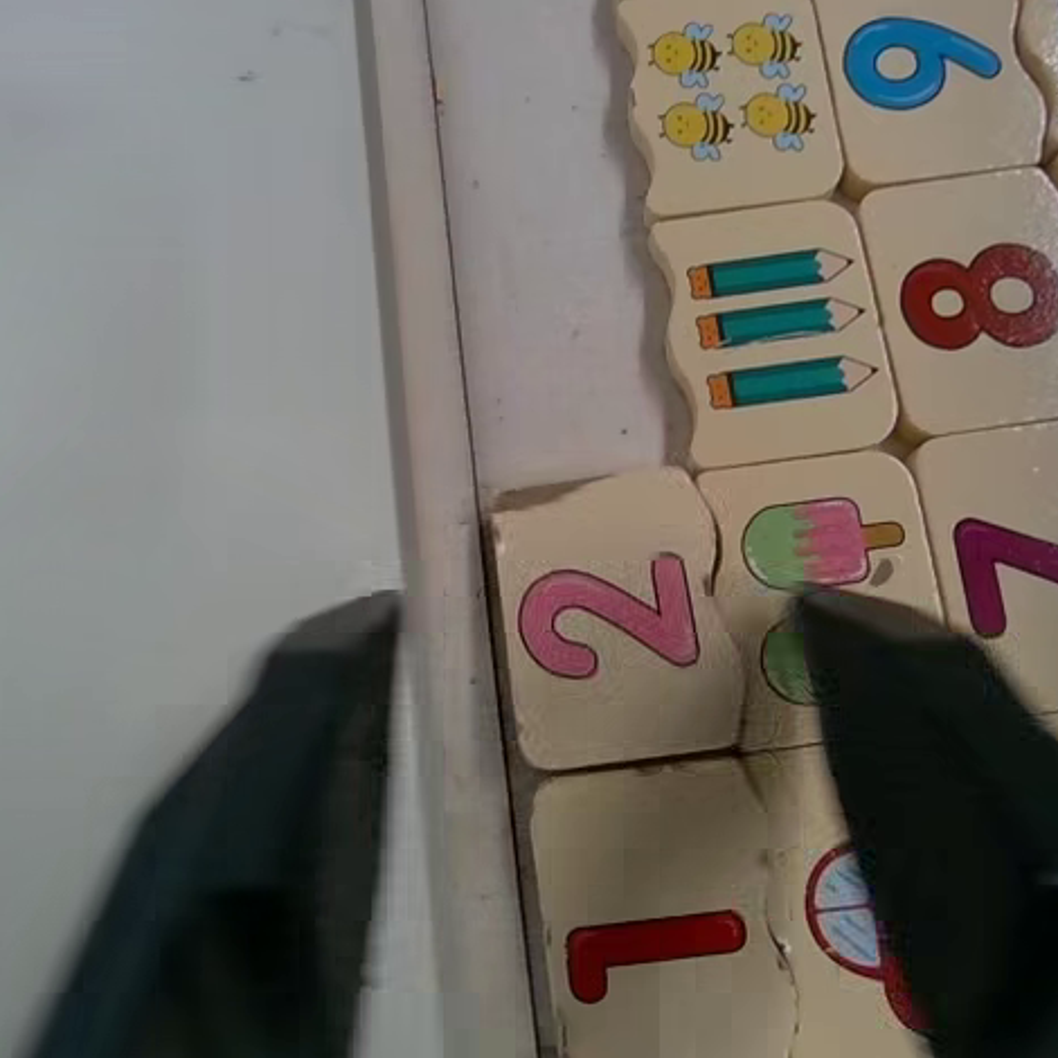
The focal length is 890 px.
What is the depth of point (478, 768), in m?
0.110
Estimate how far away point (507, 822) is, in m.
0.109
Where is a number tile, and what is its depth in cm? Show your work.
Pixel: (622, 665)
Opposite edges: (596, 479), (635, 760)
Apparent span = sqrt((635 - 596)^2 + (760 - 479)^2) = 284 px
Actual span: about 3.6 cm
Depth = focal length * actual span / apparent span = 890 * 3.6 / 284 = 11.3 cm
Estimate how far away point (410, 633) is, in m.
0.116
